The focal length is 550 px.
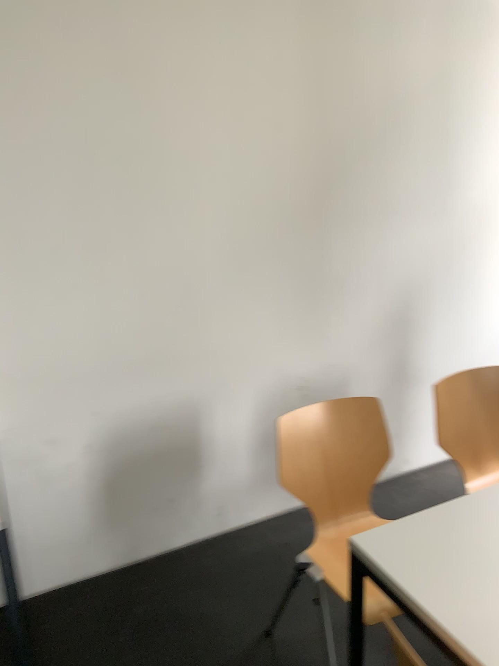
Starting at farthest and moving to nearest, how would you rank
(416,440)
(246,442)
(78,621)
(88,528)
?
(416,440) > (246,442) > (88,528) > (78,621)

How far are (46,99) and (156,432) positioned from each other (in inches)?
51.5

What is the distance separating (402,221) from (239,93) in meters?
0.99

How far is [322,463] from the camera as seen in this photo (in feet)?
6.23

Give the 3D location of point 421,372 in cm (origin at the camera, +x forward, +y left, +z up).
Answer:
(287, -90, -24)

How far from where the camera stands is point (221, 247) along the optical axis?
224 centimetres

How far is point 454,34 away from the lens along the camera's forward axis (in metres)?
2.52

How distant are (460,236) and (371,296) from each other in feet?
1.94

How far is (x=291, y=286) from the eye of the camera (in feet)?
7.98

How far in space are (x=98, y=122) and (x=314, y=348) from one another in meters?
1.32

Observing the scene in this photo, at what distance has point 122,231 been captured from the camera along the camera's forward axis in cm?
205

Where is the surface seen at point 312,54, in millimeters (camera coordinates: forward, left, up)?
(2225, -255, 1089)

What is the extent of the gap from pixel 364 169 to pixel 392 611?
5.77ft

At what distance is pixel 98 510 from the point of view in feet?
7.41

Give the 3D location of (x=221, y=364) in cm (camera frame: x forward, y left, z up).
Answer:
(236, 12, -16)

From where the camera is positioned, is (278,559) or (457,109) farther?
(457,109)

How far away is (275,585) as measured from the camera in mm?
2232

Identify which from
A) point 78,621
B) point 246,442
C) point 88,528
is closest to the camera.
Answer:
point 78,621

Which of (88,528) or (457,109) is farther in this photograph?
(457,109)

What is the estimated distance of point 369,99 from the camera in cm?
239

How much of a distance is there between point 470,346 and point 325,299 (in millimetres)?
959

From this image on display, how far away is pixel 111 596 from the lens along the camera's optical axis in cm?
219

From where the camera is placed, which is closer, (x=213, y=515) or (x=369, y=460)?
(x=369, y=460)
